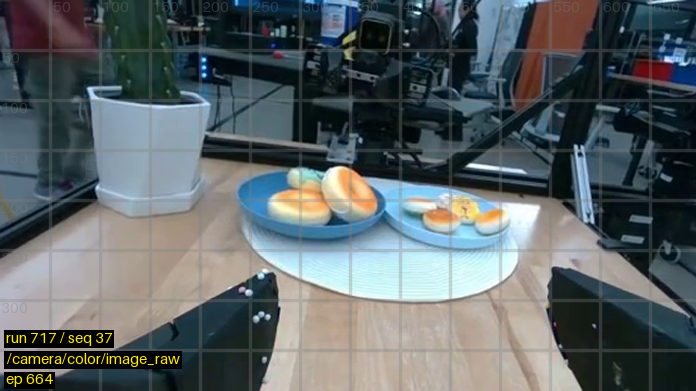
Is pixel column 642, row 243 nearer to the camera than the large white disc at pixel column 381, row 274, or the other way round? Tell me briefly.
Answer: That would be the large white disc at pixel column 381, row 274.
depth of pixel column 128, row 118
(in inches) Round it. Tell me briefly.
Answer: Looks like 19 inches.
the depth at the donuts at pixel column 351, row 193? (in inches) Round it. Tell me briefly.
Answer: That's 21 inches.
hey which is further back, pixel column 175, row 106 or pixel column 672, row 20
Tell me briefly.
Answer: That's pixel column 672, row 20.
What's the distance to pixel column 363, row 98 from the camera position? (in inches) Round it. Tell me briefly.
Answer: It's roughly 23 inches from the lens.
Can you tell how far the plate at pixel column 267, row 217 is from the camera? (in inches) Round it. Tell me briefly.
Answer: That's 19 inches.
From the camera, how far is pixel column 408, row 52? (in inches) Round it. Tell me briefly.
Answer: Estimated at 23 inches.
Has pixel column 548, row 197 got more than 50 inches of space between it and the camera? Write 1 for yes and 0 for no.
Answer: 0
